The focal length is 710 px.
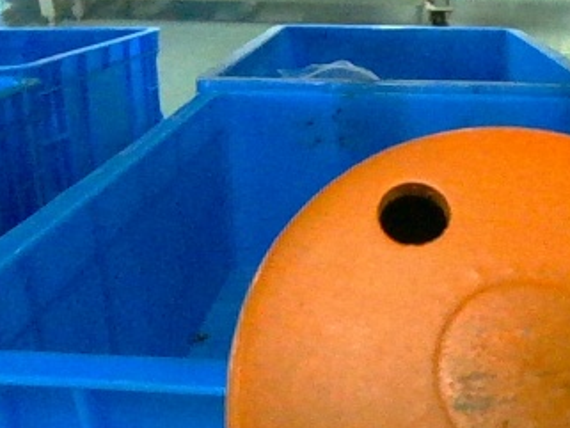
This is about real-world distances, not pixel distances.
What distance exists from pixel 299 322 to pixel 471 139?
3.0 cm

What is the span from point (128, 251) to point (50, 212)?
0.074m

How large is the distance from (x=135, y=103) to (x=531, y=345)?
943 millimetres

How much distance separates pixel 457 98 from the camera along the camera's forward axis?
57.0cm

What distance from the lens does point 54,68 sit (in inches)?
29.14

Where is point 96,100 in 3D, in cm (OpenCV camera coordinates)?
(-21.3, -13.0, 84.8)

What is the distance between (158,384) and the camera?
18.4 centimetres

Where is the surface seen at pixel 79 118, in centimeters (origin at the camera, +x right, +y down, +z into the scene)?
(-21.9, -10.2, 79.7)

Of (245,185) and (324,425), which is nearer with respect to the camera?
(324,425)

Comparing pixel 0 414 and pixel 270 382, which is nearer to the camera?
pixel 270 382

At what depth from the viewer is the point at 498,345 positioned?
2.75 inches

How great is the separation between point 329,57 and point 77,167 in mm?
410

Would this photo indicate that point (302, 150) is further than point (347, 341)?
Yes

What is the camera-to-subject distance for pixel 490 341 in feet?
0.231

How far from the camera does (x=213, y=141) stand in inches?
22.47

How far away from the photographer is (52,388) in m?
0.197

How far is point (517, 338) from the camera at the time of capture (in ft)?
0.230
